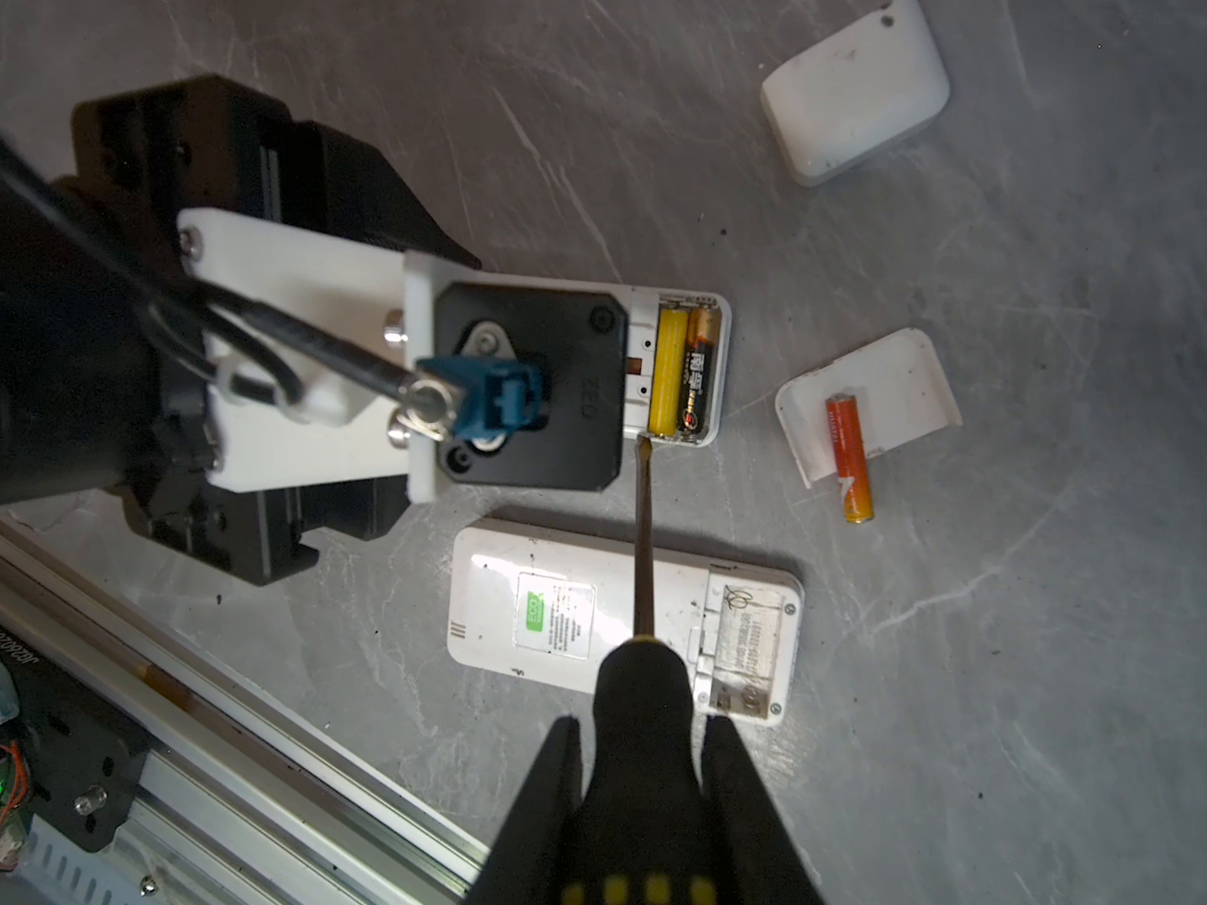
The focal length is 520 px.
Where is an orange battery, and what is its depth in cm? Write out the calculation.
Pixel: (846, 430)
Opposite edges: (839, 394), (861, 522)
Size in pixels = sqrt((861 - 839)^2 + (522 - 394)^2) = 130 px
Physical size: about 4.3 cm
Depth = focal length * physical size / size in pixels = 520 * 4.3 / 130 = 17.2 cm
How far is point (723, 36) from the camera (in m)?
0.190
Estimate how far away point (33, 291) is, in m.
0.085
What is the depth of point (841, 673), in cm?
20.1
